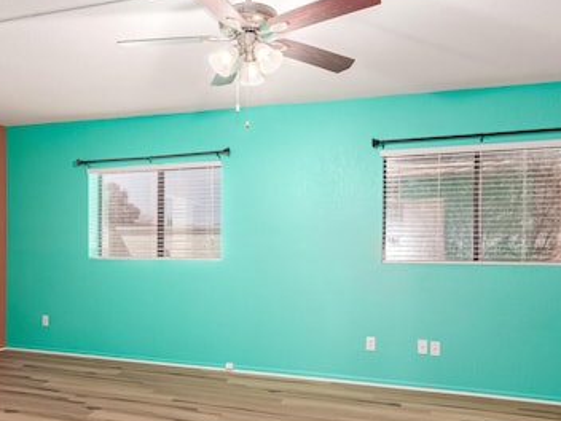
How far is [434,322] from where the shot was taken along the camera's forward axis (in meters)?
4.30

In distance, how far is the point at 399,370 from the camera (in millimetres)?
4319

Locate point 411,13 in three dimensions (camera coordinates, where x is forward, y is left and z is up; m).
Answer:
(2.91, -0.68, 1.05)

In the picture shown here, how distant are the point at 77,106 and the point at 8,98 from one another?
595 mm

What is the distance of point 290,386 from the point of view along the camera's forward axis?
415 centimetres

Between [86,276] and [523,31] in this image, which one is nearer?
[523,31]

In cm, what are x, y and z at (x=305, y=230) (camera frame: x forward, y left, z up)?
(454, -20, -19)

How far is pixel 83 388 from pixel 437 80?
12.1 feet

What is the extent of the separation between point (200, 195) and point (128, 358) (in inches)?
70.6

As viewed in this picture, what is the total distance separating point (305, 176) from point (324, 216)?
15.6 inches

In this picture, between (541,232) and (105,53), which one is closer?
(105,53)

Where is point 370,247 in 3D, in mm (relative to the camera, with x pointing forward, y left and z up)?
(4431, -745, -333)

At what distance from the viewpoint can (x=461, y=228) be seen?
4347mm

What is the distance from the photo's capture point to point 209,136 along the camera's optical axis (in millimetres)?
4781

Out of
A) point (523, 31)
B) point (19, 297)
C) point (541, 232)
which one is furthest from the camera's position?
point (19, 297)

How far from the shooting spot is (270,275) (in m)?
4.57

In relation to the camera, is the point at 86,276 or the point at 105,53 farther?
the point at 86,276

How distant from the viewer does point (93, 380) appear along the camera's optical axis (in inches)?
158

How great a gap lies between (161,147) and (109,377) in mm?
2231

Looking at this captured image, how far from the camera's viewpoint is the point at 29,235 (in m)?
5.09

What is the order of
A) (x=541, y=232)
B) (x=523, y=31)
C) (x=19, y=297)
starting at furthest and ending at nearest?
(x=19, y=297)
(x=541, y=232)
(x=523, y=31)

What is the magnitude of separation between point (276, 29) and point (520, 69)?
2407 mm

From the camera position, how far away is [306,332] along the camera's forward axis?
14.7 feet
